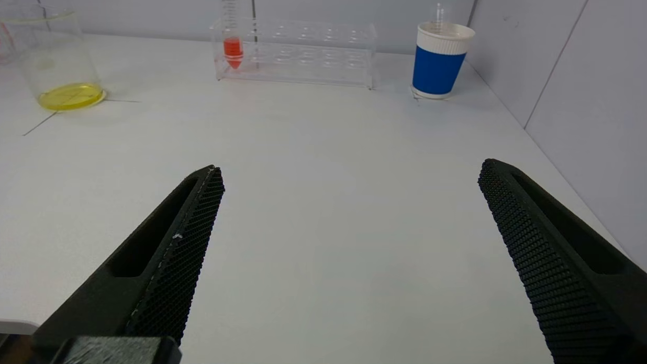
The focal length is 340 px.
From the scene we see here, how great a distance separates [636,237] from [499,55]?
0.34 m

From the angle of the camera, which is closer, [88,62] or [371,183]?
[371,183]

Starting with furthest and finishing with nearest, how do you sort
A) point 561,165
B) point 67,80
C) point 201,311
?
1. point 67,80
2. point 561,165
3. point 201,311

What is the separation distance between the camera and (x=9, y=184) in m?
0.31

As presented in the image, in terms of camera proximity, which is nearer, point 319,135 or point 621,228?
point 621,228

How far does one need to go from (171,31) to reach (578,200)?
27.80 inches

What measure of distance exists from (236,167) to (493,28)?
0.48 metres

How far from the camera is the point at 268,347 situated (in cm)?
20.8

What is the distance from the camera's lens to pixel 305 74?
53.1cm

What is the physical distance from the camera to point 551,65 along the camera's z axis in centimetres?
40.0

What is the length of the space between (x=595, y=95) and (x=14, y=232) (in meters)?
0.53

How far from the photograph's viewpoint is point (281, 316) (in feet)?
0.74

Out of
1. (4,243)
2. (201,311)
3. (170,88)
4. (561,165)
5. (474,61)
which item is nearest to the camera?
(201,311)

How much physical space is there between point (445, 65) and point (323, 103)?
173 mm

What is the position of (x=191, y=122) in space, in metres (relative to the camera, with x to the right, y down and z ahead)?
(-0.160, -0.072, 0.416)

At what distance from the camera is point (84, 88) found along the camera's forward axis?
42.5 cm

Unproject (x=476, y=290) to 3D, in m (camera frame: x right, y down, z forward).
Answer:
(0.113, 0.080, 0.248)

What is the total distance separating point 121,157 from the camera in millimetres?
353

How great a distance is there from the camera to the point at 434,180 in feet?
1.15

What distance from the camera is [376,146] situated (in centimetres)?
39.4

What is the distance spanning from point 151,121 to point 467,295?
1.273 ft

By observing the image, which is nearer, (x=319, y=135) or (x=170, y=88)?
(x=319, y=135)

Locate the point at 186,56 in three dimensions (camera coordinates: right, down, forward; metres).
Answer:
(-0.236, -0.216, 0.590)
